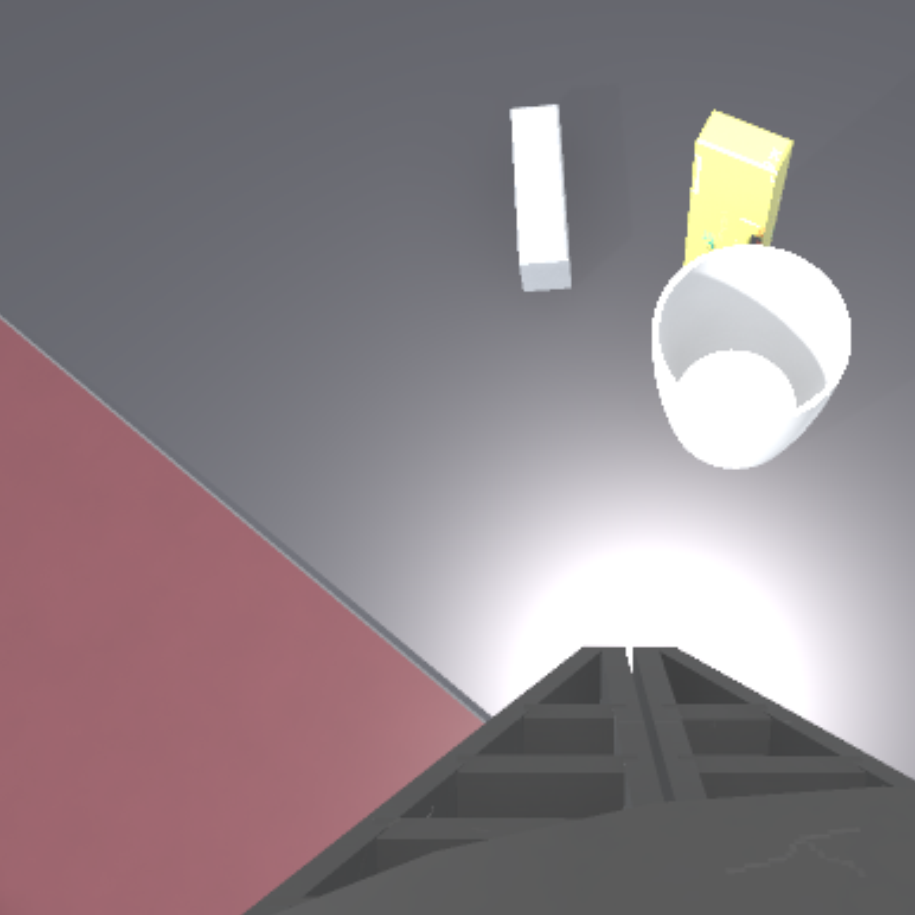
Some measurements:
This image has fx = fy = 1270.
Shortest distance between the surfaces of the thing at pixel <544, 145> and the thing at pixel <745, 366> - 4 cm
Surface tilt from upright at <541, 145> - 90 degrees
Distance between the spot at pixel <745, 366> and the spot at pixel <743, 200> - 6 cm
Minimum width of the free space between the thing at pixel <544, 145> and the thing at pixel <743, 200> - 4 cm
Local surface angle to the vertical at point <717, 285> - 4 degrees
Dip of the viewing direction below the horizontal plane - 70 degrees
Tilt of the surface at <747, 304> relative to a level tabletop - 83 degrees
